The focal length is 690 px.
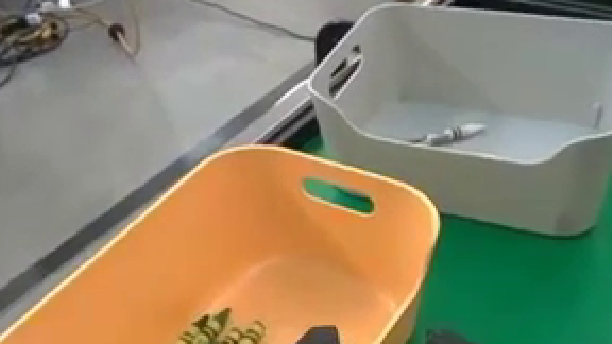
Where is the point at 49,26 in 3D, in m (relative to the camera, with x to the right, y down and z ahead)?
(-1.032, -0.581, 2.860)

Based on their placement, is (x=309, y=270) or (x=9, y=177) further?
(x=9, y=177)

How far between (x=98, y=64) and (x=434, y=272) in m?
2.406

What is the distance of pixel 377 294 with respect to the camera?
393mm

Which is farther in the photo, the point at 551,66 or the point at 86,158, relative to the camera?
the point at 86,158

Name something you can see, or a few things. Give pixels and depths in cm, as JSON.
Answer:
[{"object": "orange tray", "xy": [209, 328], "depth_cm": 38.5}]

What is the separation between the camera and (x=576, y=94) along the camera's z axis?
49.2 cm

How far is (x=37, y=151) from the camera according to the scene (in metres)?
2.188

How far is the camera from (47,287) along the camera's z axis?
167.9 centimetres

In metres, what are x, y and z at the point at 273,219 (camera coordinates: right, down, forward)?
(-0.020, 0.029, 0.416)

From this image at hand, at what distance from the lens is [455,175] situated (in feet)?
1.380

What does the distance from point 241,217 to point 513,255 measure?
0.546 feet

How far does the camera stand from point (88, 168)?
207.3 centimetres

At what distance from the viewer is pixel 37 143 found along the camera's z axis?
223.5 cm

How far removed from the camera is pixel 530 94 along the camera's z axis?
20.02 inches

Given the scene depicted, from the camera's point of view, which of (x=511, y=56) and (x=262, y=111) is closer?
(x=511, y=56)

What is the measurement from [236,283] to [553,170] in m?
0.196

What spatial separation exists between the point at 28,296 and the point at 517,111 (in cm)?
146.2
